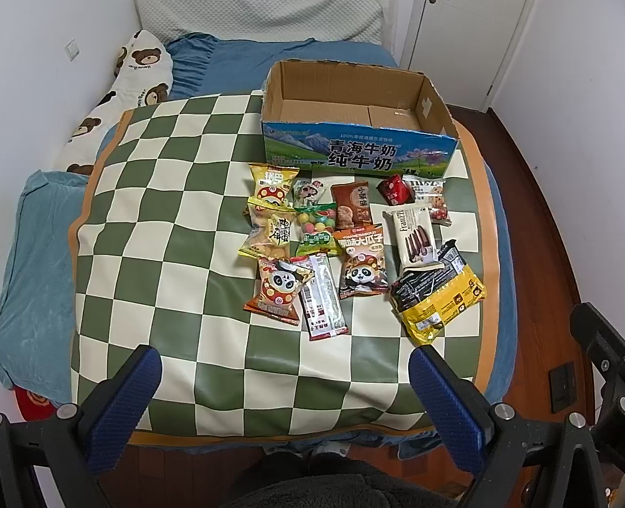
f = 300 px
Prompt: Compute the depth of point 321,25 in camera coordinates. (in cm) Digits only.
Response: 135.6

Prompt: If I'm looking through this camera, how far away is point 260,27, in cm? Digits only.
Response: 133.2

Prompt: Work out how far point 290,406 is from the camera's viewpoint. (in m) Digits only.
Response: 0.301

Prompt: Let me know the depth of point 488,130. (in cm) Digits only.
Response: 190.1

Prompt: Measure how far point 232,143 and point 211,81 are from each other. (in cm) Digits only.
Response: 94.4

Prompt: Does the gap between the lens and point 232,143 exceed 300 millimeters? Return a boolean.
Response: True

